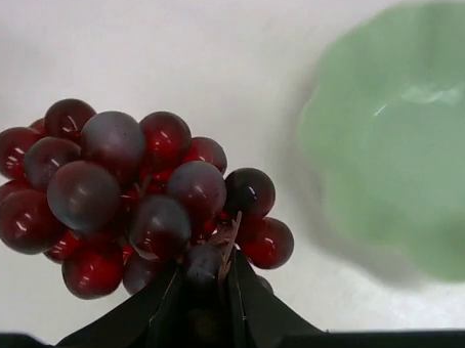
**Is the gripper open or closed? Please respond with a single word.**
Closed

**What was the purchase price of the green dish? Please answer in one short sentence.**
The price cannot be determined from the photo.

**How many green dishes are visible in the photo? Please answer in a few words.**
One green dish

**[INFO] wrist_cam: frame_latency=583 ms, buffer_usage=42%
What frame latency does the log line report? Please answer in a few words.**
583 ms

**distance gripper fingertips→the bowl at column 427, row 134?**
28.7 centimetres.

